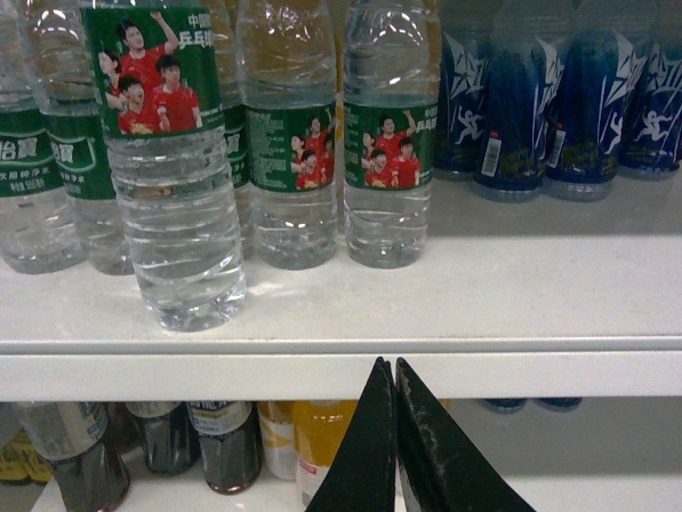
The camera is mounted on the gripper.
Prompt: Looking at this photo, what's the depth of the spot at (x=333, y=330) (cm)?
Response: 28.0 centimetres

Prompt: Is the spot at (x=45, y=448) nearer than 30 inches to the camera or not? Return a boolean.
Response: true

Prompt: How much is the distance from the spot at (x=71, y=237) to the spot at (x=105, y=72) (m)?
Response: 0.183 metres

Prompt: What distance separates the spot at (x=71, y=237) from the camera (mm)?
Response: 342 millimetres

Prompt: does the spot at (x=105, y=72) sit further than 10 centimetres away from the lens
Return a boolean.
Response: true

